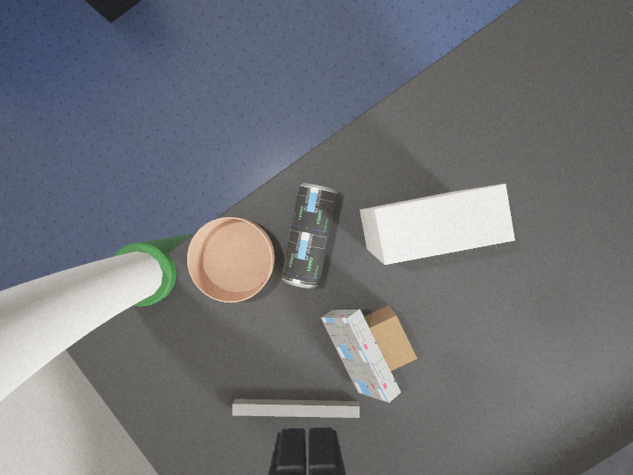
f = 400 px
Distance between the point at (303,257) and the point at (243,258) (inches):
4.0 in
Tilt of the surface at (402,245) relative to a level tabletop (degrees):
0 degrees
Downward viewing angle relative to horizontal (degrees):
86 degrees
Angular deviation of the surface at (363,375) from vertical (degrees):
31 degrees
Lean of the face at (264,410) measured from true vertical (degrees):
90 degrees
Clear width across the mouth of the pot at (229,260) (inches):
4.3 in
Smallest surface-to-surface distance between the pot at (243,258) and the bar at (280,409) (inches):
6.1 in
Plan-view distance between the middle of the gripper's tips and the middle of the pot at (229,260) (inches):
4.7 in
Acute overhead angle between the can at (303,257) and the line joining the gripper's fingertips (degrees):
77 degrees
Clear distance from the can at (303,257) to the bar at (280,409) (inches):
6.8 in
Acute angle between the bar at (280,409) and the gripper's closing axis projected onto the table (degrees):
2 degrees
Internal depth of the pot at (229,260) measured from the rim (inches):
1.8 in
